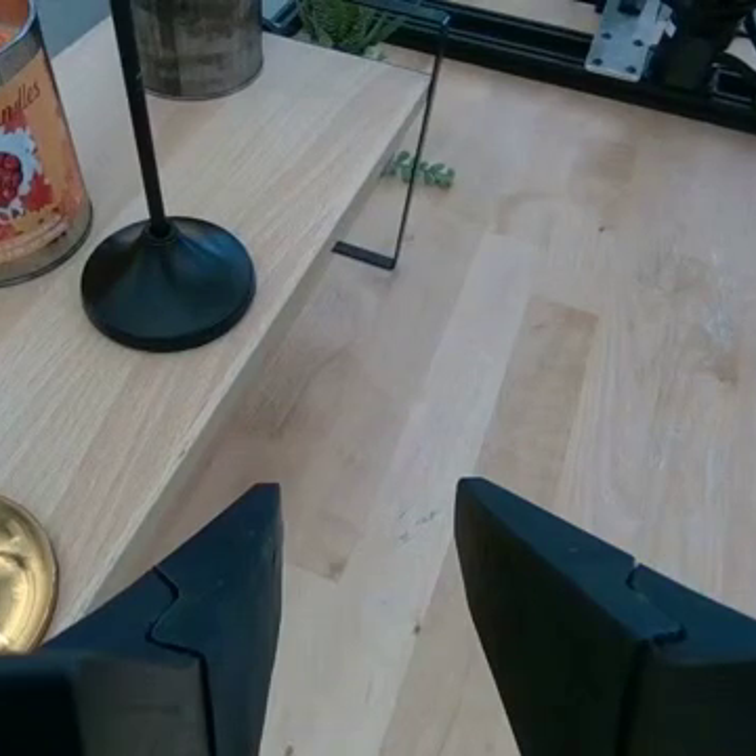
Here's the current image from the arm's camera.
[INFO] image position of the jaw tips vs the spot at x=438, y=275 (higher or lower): lower
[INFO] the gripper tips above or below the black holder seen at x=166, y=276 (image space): below
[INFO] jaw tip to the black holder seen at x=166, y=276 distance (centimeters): 16.5
